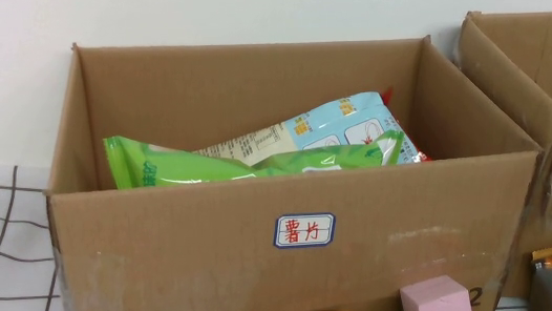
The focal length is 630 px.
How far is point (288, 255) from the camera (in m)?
0.404
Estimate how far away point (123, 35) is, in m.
0.538
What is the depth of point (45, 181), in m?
0.586
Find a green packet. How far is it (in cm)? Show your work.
Location: (139, 165)
Endpoints: (110, 163), (398, 156)
Size in pixels = √((398 - 110)² + (163 - 156)²) = 288 px
True size ≈ 19.9 cm
Distance from the camera = focal length × true size / size in pixels = 630 × 19.9 / 288 = 43.5 cm
